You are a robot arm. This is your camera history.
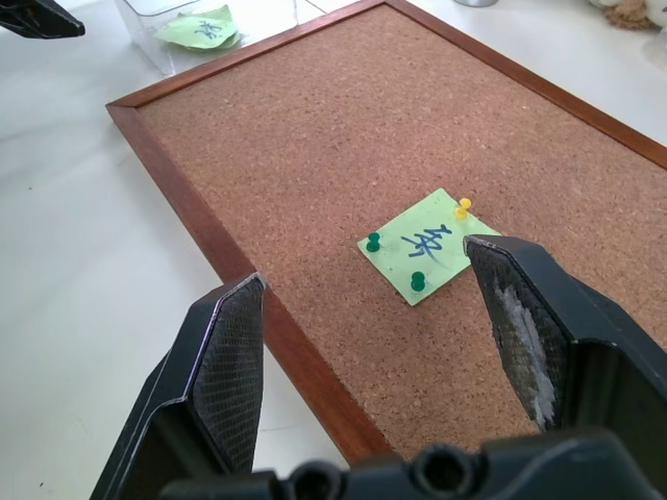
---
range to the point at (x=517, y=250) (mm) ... 78
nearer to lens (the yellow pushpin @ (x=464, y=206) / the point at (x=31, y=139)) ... yellow pushpin @ (x=464, y=206)
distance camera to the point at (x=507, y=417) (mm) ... 195
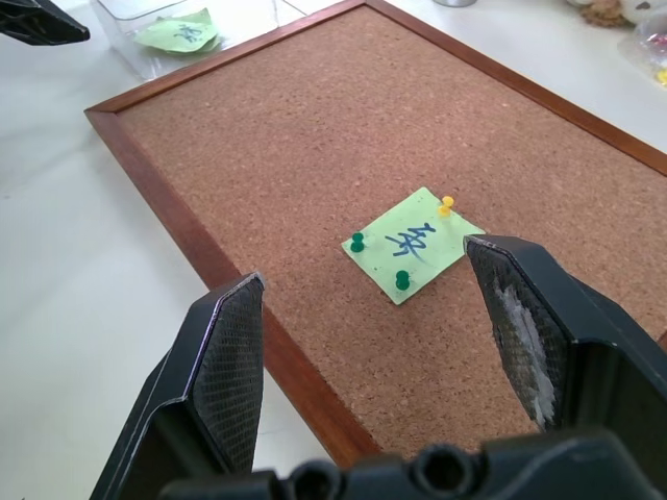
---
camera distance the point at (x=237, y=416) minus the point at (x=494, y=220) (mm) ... -185
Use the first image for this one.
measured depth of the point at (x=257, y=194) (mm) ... 266
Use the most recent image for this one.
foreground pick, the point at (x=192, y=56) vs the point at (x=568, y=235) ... point at (x=568, y=235)
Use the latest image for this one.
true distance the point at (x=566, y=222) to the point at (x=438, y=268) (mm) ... 96
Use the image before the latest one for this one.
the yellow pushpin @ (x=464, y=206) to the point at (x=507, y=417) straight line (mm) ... 123
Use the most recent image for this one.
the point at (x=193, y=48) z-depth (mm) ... 358
